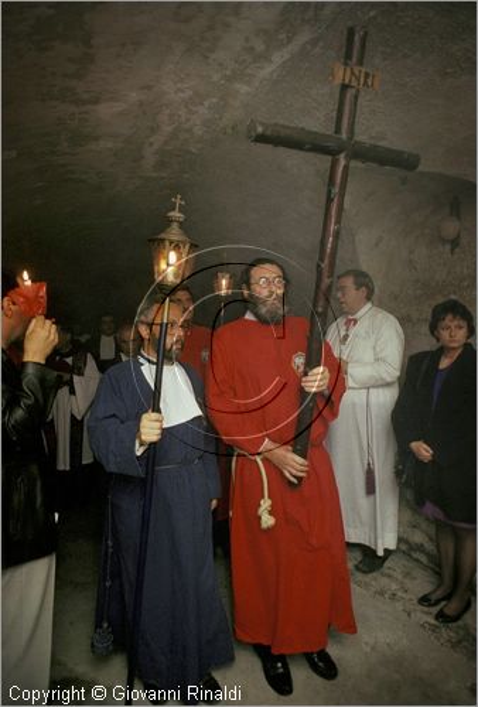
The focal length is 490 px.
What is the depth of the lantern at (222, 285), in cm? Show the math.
Endpoints: (223, 271), (223, 297)
Real span: about 16.1 cm
Span in pixels = 297 - 271 = 26 px
Depth = focal length * real span / span in pixels = 490 * 16.1 / 26 = 303.4 cm
